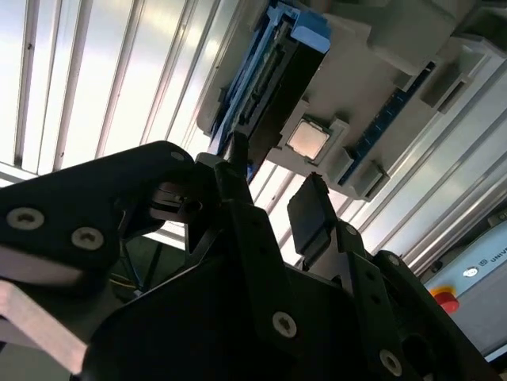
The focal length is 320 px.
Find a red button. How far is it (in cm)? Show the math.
Position in the image: (446, 299)
Endpoints: (439, 293), (456, 309)
Apparent size = √((456 − 439)² + (309 − 293)²) = 23 px
True size ≈ 2.8 cm
Depth = focal length × true size / apparent size = 320 × 2.8 / 23 = 39.0 cm
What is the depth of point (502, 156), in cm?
34.2
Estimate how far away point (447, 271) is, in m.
0.39
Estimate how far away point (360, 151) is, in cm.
31.3
